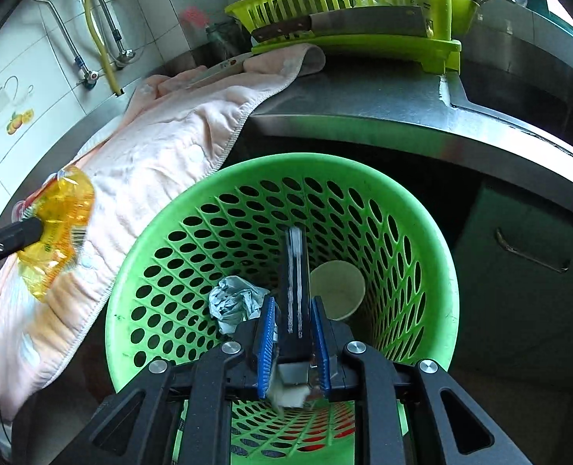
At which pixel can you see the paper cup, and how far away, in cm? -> (337, 289), 26.0 centimetres
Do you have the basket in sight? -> Yes
